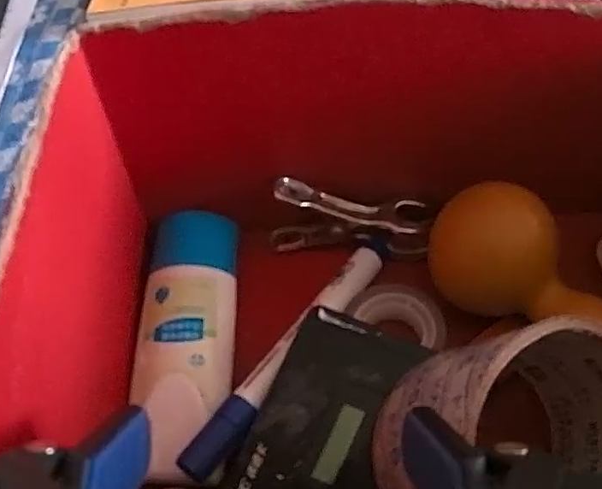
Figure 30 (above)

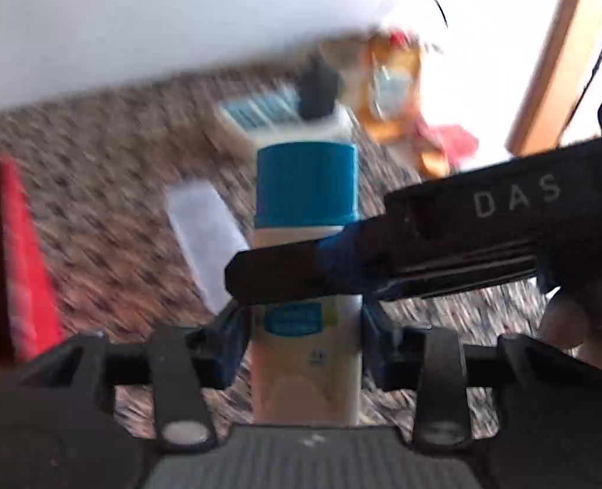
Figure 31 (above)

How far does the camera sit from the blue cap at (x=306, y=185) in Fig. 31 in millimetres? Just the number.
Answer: 133
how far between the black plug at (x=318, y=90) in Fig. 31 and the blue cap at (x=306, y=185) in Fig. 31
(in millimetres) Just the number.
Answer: 397
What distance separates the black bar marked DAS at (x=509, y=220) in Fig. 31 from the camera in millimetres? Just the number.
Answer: 89
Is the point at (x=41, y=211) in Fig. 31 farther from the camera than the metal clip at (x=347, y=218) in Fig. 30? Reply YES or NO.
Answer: YES.
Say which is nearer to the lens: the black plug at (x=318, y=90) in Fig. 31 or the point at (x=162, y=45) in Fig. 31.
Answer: black plug at (x=318, y=90) in Fig. 31
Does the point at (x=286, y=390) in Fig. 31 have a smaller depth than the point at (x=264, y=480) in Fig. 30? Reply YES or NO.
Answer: YES.
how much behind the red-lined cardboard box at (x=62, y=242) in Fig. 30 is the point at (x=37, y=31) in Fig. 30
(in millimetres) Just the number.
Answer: 266
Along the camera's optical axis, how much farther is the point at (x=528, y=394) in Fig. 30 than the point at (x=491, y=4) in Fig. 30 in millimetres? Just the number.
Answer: 35
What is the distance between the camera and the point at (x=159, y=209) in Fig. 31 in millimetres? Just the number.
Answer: 432
